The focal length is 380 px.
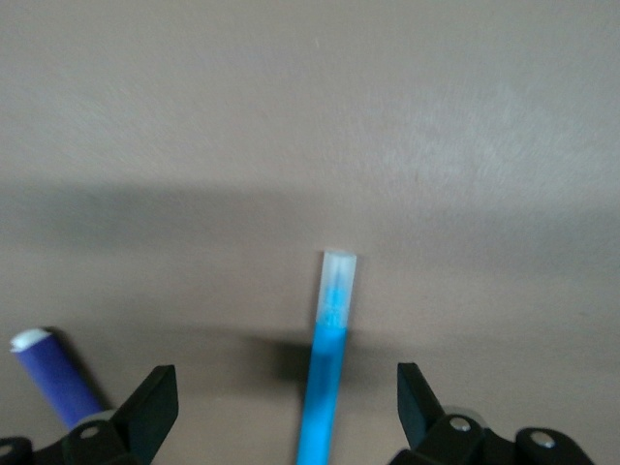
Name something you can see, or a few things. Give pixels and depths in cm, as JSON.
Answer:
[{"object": "blue marker", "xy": [327, 374], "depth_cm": 18.0}]

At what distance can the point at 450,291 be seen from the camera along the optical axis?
186 mm

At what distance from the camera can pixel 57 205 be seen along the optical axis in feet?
0.584

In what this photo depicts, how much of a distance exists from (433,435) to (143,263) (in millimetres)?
147

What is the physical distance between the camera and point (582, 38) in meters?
0.171

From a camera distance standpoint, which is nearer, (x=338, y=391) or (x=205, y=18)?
(x=205, y=18)

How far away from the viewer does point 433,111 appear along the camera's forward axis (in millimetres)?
174

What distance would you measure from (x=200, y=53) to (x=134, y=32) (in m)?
0.031

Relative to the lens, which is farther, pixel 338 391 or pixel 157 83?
pixel 338 391

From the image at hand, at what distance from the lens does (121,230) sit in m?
0.180

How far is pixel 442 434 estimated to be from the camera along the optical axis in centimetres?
10.0

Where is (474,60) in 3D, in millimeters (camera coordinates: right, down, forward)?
(75, -80, 171)

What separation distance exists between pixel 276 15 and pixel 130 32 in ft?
0.219

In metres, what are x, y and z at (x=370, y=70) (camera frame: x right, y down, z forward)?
(0.027, -0.075, 0.172)

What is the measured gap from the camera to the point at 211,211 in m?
0.179

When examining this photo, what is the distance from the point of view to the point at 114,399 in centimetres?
19.1

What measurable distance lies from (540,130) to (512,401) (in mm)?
138
